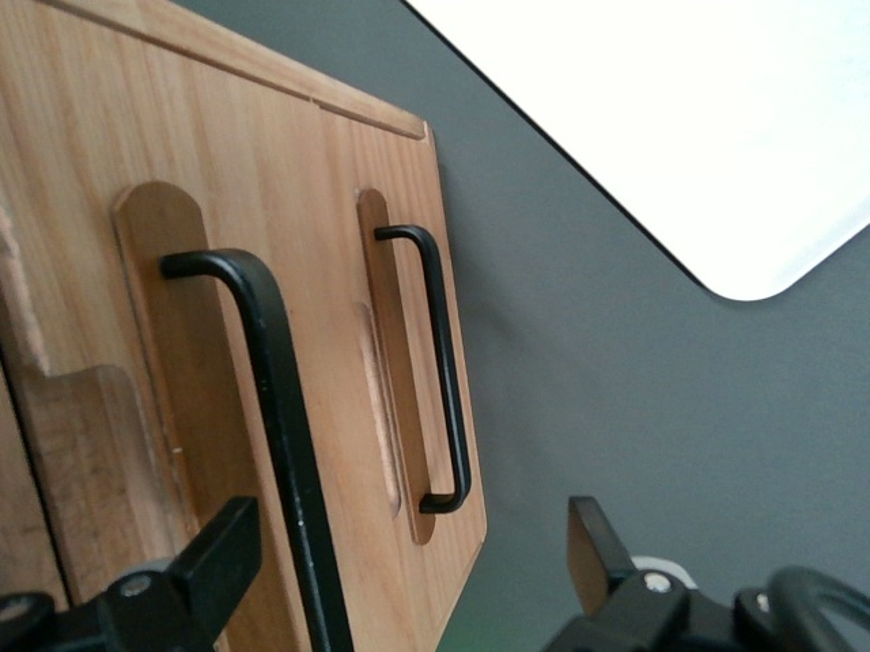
Distance from the jaw tips to the black handle seen at [437, 503] along the approach axis in m? Round it.

Around 0.15 meters forward.

Tell me if the tool tip is pointed at the black handle seen at [437, 503] with no more than 0.03 meters of miss.

no

